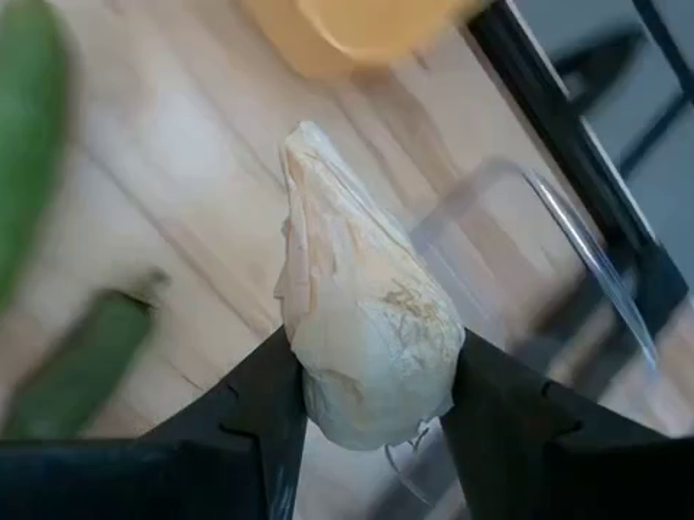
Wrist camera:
Question: For pixel x=177, y=243 and pixel x=19, y=135, which is farther from the camera?
Answer: pixel x=177, y=243

Question: Please tell me the depth of pixel x=263, y=31 as seen from the camera. I need it in centimetres. Just the number.
Answer: 26.5

Question: How far is pixel x=657, y=393 from where the picture was taken? I need it in centimetres. Just the number.
Answer: 40.8

Question: Is pixel x=353, y=475 at a shallower depth than pixel x=667, y=331? Write 1 for yes and 0 for no.
Answer: 1

Question: What depth would a depth sensor at the camera report for pixel x=500, y=32? I need it in centimetres. Just the number.
Answer: 32.5

